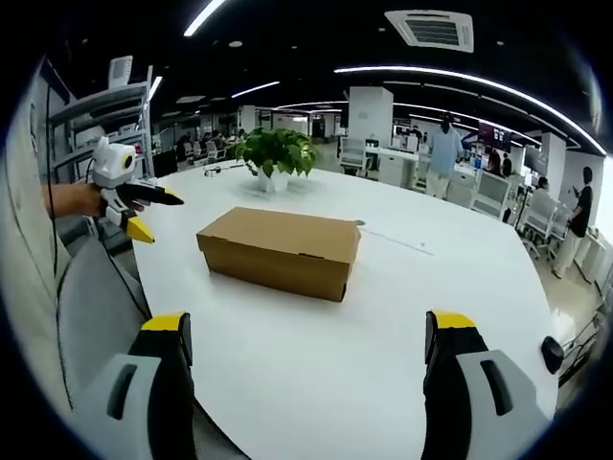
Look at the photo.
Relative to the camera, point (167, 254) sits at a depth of 45 cm.
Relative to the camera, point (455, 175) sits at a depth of 219 cm.
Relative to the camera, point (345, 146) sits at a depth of 335 cm.
